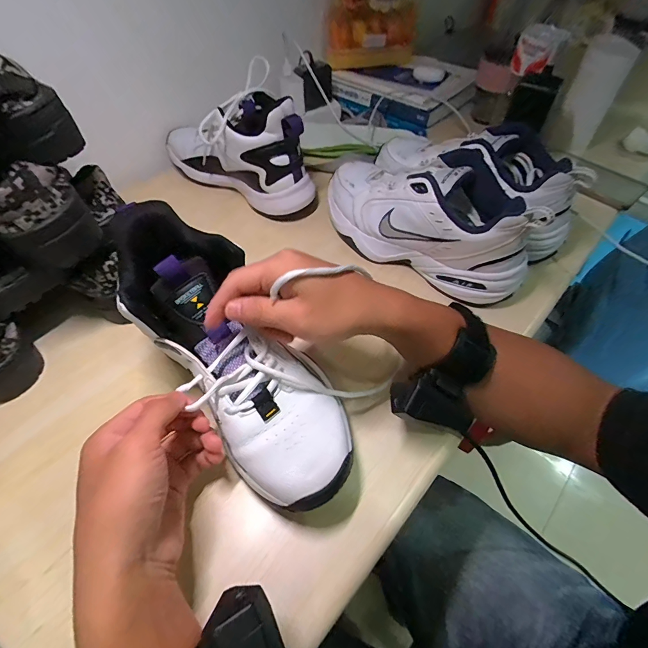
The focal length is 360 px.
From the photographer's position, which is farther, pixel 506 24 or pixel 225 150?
pixel 506 24

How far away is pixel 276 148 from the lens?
450 mm

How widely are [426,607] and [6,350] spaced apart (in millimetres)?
554

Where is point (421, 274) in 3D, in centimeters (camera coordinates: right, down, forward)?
(11.8, -6.0, 44.0)

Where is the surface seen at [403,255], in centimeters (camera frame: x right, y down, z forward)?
(9.5, -8.2, 43.4)

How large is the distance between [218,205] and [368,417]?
1.672 ft

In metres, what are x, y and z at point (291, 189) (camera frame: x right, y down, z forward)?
(-0.044, -0.181, 0.490)

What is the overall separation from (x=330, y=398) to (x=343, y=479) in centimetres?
6.5

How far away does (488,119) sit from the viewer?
697 mm

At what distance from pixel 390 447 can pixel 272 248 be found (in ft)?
1.07

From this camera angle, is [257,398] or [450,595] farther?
[450,595]

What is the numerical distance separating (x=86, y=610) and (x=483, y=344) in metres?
0.30

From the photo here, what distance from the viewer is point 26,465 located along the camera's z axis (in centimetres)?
32.5

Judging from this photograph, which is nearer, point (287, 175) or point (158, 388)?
point (158, 388)

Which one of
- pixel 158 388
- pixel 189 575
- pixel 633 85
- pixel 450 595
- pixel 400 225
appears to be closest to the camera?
pixel 189 575

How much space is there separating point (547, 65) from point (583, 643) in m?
0.72

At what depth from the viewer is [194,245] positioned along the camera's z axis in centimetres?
32.2

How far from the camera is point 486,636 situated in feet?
1.34

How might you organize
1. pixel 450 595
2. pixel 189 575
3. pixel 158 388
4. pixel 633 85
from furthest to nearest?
1. pixel 633 85
2. pixel 450 595
3. pixel 158 388
4. pixel 189 575

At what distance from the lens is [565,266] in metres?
0.44

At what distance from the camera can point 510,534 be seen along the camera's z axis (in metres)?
0.47

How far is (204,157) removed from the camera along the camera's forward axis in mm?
522

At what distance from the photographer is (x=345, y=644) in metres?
0.44
